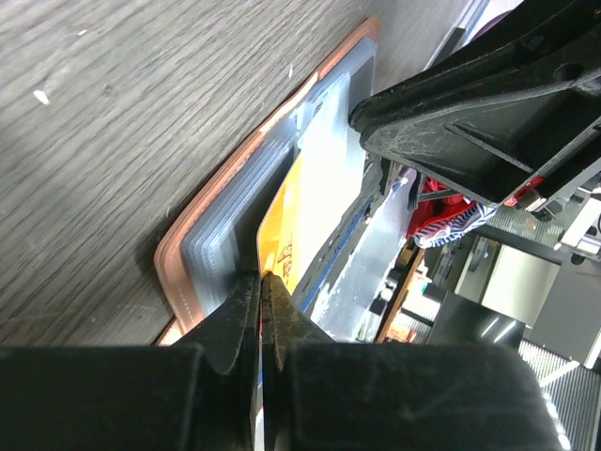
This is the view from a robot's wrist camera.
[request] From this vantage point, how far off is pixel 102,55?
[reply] 7.4cm
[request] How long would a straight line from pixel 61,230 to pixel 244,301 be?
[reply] 4.8cm
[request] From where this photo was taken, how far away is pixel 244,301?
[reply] 10.7cm
